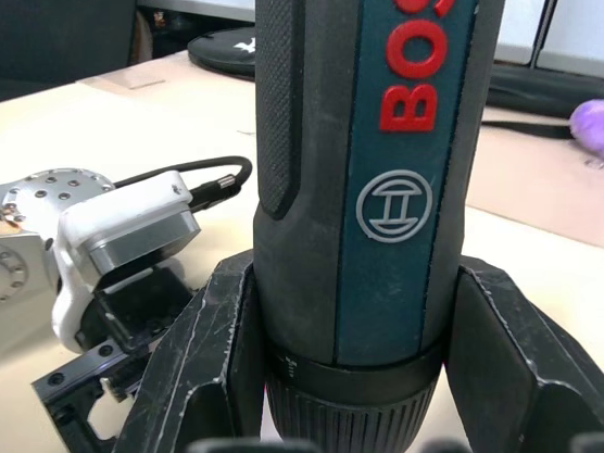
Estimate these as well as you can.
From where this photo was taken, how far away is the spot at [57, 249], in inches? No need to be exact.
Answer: 7
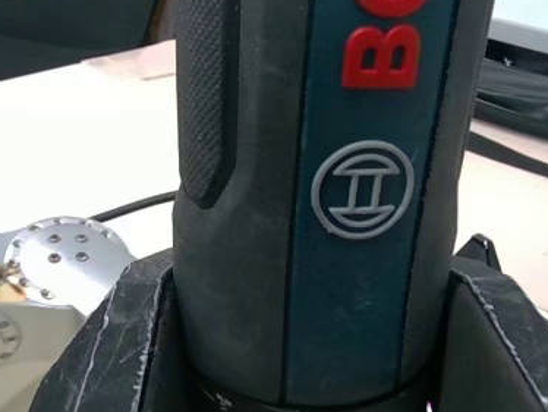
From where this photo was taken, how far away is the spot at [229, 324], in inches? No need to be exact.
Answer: 3
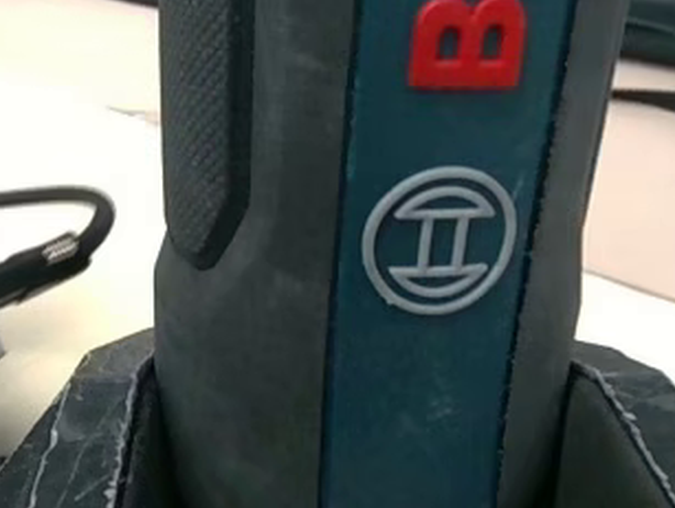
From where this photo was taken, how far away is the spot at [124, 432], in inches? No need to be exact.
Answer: 3
